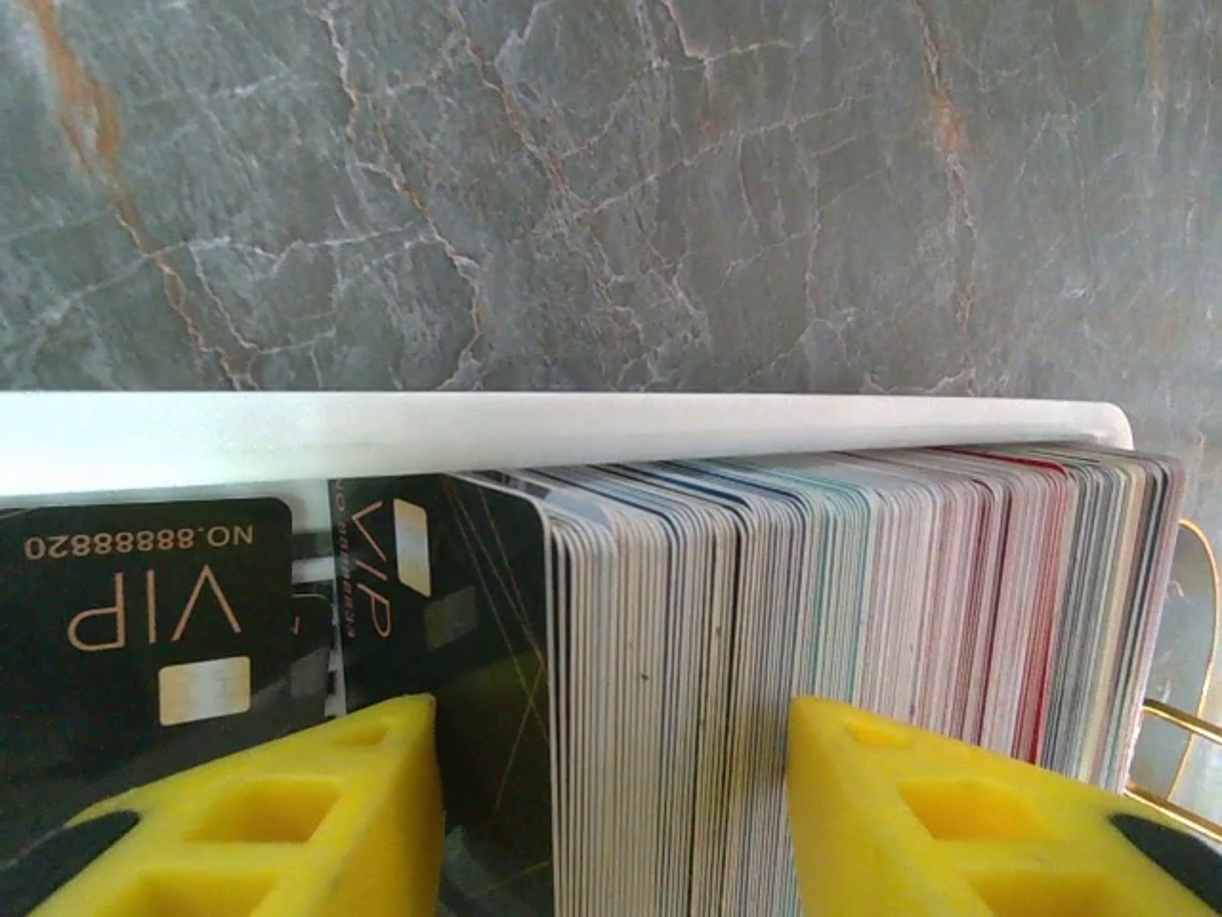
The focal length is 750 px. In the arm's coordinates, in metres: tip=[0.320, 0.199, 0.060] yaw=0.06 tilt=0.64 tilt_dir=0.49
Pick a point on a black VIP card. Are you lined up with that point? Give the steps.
Black VIP card: at (155, 612)
Spot straight below the gripper: (621, 733)
Error right in the picture ≈ -0.047 m
Error up in the picture ≈ 0.013 m
Picture right, in the arm's axes = (cos(yaw), sin(yaw)) = (cos(0.06), sin(0.06)) = (0.998, 0.060)
Picture up, in the arm's axes = (-sin(yaw), cos(yaw)) = (-0.060, 0.998)
Move = error right · picture right + error up · picture up = -0.047 · (0.998, 0.060) + 0.013 · (-0.060, 0.998) = (-0.048, 0.010) m
Target = tip + move = (0.320, 0.199) + (-0.048, 0.010) = (0.272, 0.209) m
Distance to move = √((-0.048)² + 0.010²) = 0.049 m
Lined up (within 0.02 m)? 0.049 ≥ 0.02, so no
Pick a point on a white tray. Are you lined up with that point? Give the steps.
White tray: at (575, 423)
Spot straight below the gripper: (621, 733)
Error right in the picture ≈ -0.005 m
Error up in the picture ≈ 0.039 m
Picture right, in the arm's axes = (cos(yaw), sin(yaw)) = (cos(0.06), sin(0.06)) = (0.998, 0.060)
Picture up, in the arm's axes = (-sin(yaw), cos(yaw)) = (-0.060, 0.998)
Move = error right · picture right + error up · picture up = -0.005 · (0.998, 0.060) + 0.039 · (-0.060, 0.998) = (-0.007, 0.039) m
Target = tip + move = (0.320, 0.199) + (-0.007, 0.039) = (0.313, 0.238) m
Distance to move = √((-0.007)² + 0.039²) = 0.040 m
Lined up (within 0.02 m)? 0.040 ≥ 0.02, so no
